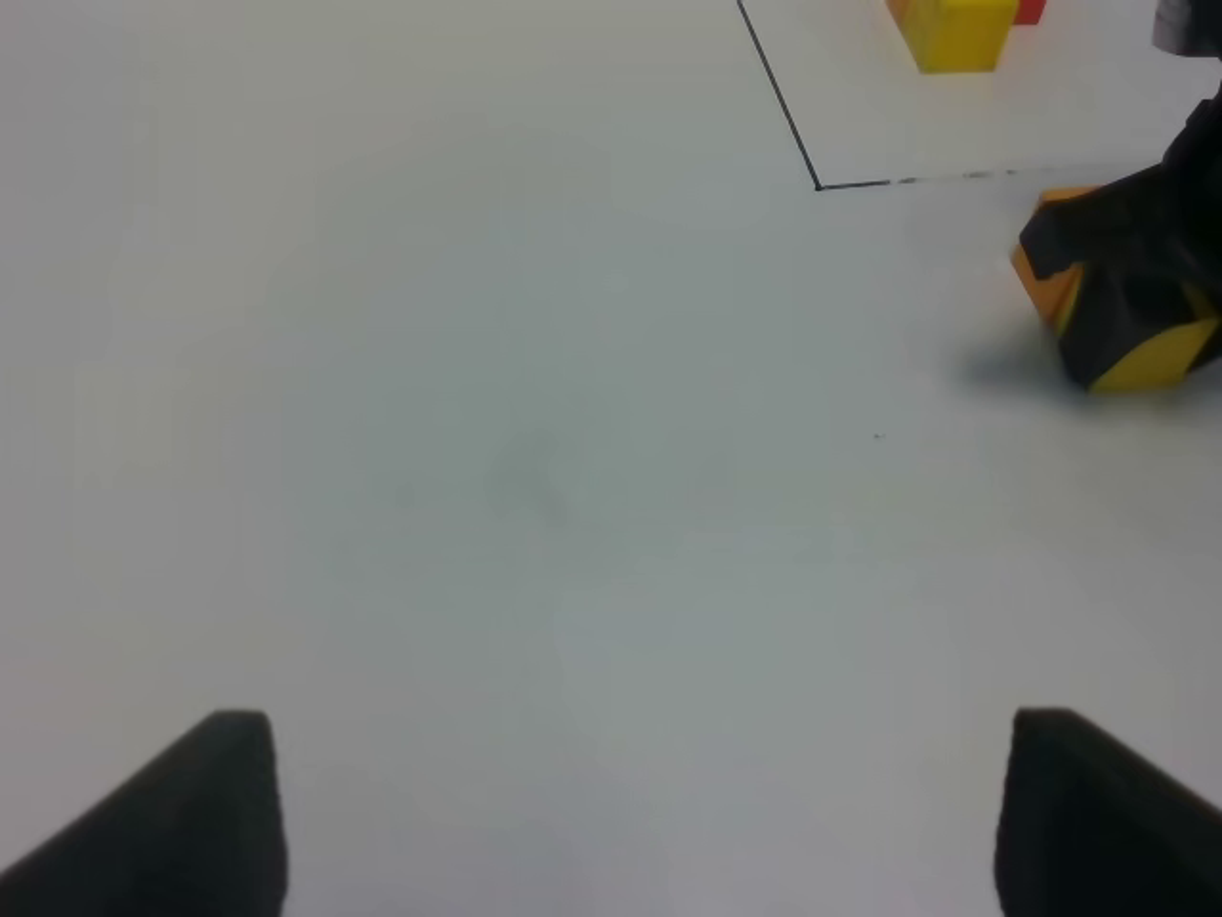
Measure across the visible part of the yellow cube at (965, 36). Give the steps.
Actual size ≈ 5.0 cm
Edge pixels: (904, 36), (1007, 36)
Size in pixels = 1007 − 904 = 103 px
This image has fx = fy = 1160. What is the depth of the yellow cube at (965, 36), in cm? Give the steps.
Distance = focal length × actual size / size in pixels = 1160 × 5.0 / 103 = 56.3 cm
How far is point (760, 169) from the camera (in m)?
0.538
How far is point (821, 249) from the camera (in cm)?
50.8
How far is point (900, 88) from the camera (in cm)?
57.6
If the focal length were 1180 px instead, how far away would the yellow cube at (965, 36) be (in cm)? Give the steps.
Distance = focal length × actual size / size in pixels = 1180 × 5.0 / 103 = 57.3 cm
